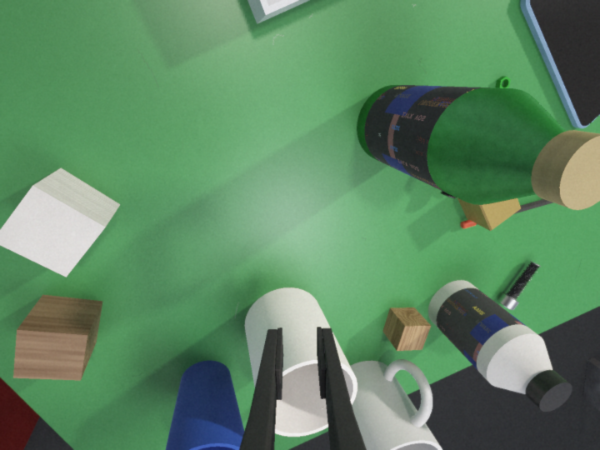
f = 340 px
From the camera's point of view, which is nearer: the spot at pixel (352,13) or the bottle @ (481,144)?
The bottle @ (481,144)
Which is the far one, the block @ (406,328) or the cube @ (57,222)?
The block
How do the spot at pixel (111,2) and the cup @ (206,410) compare, which is closer to the camera?
The spot at pixel (111,2)
